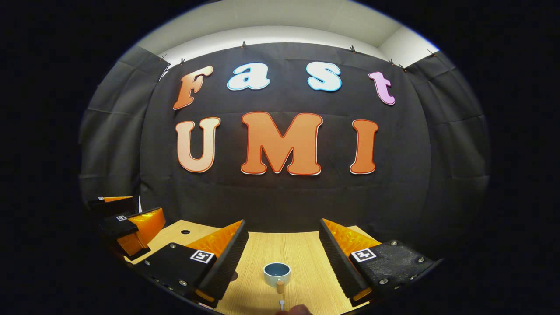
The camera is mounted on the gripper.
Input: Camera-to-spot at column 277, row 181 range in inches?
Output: 24.6 inches
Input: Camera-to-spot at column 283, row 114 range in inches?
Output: 23.9 inches
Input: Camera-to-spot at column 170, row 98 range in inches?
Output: 22.5 inches
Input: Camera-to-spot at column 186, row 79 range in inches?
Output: 23.1 inches
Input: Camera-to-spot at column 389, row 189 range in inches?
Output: 25.1 inches
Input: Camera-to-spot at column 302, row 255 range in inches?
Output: 17.2 inches
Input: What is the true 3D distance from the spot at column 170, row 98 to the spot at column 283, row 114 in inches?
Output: 28.4 inches
